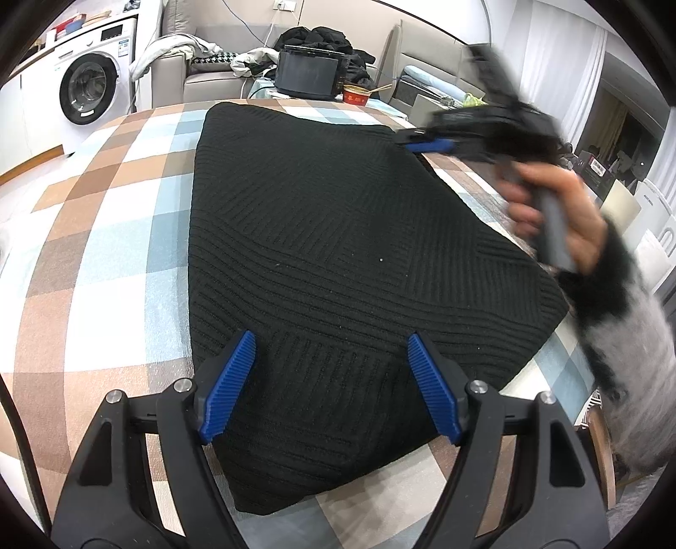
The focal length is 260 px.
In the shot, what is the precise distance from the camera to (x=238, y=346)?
0.316 feet

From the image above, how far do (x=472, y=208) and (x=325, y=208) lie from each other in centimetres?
21.8

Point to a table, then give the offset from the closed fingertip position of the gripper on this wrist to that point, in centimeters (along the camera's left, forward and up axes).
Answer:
[104, 237], offset (18.0, 2.6, 5.9)

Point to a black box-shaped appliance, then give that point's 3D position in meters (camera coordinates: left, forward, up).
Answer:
[310, 76], at (0.062, 0.765, 0.685)

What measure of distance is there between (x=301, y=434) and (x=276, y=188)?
0.162 m

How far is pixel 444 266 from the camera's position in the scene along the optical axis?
174 millimetres

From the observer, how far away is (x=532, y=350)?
135 millimetres

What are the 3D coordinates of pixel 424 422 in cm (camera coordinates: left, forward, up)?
(-4.7, 10.6, -7.5)

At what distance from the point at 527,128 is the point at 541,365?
0.184 m

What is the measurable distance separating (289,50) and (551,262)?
0.999m

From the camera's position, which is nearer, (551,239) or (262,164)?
(551,239)

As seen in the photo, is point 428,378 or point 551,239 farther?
point 551,239

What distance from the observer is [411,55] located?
2088mm

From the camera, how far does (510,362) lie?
0.420ft

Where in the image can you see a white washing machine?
(85, 84)

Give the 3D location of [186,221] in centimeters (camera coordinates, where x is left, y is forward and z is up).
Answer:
(11.2, 18.6, 3.7)

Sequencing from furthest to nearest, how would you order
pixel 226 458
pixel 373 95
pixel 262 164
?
pixel 373 95, pixel 262 164, pixel 226 458

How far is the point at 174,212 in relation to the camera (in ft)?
0.624

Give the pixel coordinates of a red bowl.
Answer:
(357, 93)

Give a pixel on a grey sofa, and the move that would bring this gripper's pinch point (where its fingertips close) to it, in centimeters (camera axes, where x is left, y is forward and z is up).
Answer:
(200, 75), offset (77.4, 102.3, 120.4)

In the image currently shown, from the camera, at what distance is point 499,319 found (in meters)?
0.146

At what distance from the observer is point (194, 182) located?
0.175 metres
